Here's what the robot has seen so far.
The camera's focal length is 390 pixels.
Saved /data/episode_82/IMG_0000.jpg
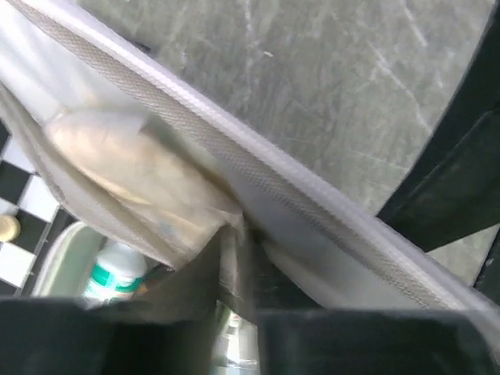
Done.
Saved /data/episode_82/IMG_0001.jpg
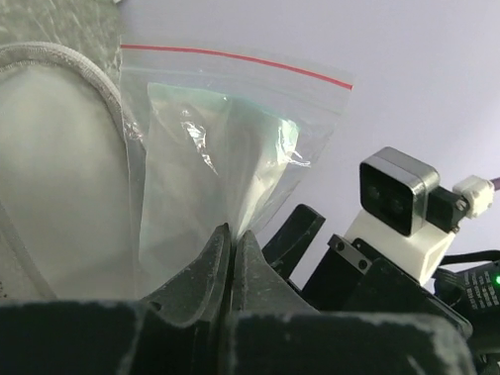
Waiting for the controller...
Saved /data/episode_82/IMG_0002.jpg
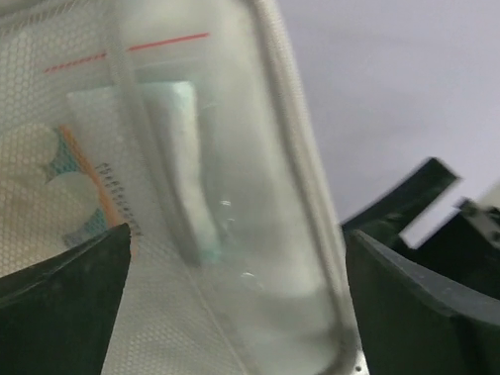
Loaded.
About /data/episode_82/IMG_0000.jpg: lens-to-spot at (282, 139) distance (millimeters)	386
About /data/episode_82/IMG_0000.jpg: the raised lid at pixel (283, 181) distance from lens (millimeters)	96
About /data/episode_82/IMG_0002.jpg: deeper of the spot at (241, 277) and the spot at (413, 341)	spot at (241, 277)
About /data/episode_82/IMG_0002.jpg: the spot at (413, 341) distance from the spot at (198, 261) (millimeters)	136
